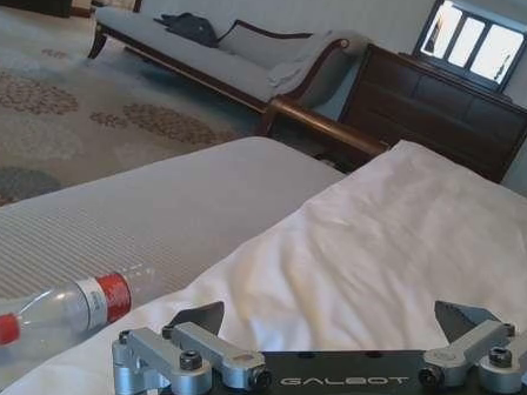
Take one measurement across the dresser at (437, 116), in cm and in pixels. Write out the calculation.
Real span ≈ 107.8 cm
Opposite edges: (355, 82), (518, 149)
Span in pixels = √((518 - 355)² + (149 - 82)²) = 176 px
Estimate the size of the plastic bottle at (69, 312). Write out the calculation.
Real span ≈ 19.4 cm
Opposite edges: (4, 345), (153, 270)
Span in pixels = √((153 - 4)² + (345 - 270)²) = 167 px
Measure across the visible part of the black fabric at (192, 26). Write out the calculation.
Real span ≈ 45.7 cm
Opposite edges: (161, 15), (217, 36)
Span in pixels = √((217 - 161)² + (36 - 15)²) = 60 px
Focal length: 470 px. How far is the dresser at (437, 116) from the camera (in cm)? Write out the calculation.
Distance = focal length · real span / span in pixels = 470 · 107.8 / 176 = 287.9 cm
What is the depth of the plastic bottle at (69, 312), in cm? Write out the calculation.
Distance = focal length · real span / span in pixels = 470 · 19.4 / 167 = 54.6 cm
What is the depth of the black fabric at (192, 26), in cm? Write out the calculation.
Distance = focal length · real span / span in pixels = 470 · 45.7 / 60 = 358.0 cm
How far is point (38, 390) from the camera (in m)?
0.301
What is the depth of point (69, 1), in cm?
397.1
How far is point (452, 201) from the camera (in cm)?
113.7
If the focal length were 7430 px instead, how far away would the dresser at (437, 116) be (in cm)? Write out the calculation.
Distance = focal length · real span / span in pixels = 7430 · 107.8 / 176 = 4550.9 cm
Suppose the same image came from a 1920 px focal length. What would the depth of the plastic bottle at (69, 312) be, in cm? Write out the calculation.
Distance = focal length · real span / span in pixels = 1920 · 19.4 / 167 = 223.0 cm
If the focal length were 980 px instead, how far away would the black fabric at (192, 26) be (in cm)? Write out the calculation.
Distance = focal length · real span / span in pixels = 980 · 45.7 / 60 = 746.4 cm
